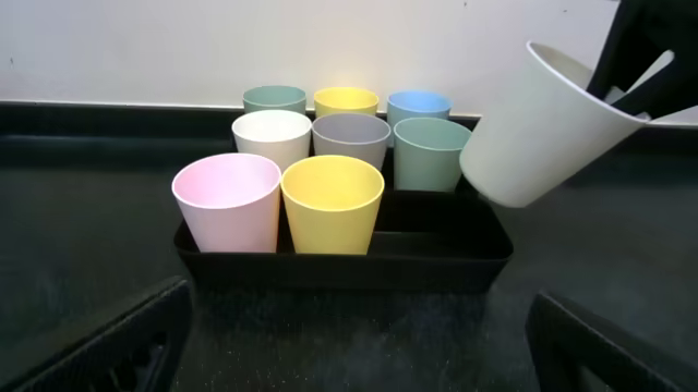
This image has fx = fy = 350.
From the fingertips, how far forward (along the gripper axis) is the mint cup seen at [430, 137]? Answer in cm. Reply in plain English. 28.7 cm in the pointing direction.
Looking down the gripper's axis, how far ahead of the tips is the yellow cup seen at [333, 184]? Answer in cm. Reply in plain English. Around 19.6 cm to go.
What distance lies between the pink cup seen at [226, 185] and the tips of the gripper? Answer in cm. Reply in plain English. 21.9 cm in a straight line.
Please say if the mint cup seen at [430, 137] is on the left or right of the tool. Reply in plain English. The mint cup seen at [430, 137]? right.
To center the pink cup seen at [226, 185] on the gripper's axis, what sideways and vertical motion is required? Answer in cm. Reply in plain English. To center the pink cup seen at [226, 185] on the tool axis, the gripper moves 10.6 cm to the left and 4.6 cm down.
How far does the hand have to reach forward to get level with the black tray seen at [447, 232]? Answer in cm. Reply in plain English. 22.0 cm from the fingertips.
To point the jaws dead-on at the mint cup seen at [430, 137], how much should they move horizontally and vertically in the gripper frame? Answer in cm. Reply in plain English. To line the gripper up with the mint cup seen at [430, 137] in its own frame, it should move 7.3 cm to the right and 3.4 cm down.
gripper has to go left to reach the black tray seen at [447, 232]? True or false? False
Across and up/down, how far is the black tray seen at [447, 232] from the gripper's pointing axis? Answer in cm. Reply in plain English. To line the gripper up with the black tray seen at [447, 232] in its own frame, it should move 8.7 cm to the right and 10.6 cm down.
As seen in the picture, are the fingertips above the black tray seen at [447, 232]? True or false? False.
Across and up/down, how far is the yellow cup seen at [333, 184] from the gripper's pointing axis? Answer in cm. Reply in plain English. Shift 2.0 cm to the left and 4.8 cm down.
